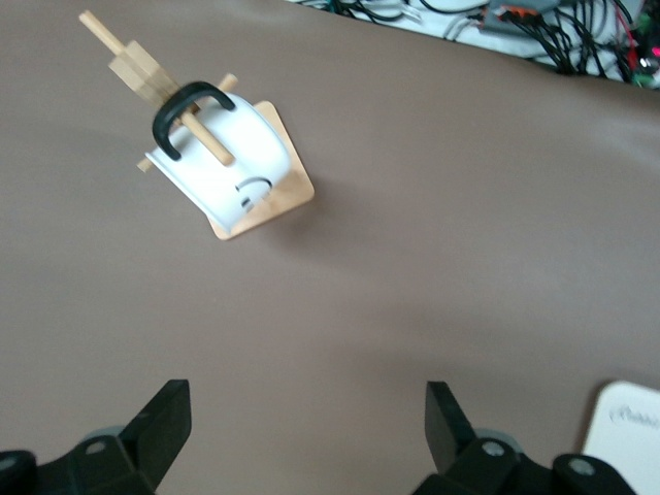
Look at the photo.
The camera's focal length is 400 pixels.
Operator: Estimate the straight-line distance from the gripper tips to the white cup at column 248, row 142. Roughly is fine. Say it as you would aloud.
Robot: twenty-two centimetres
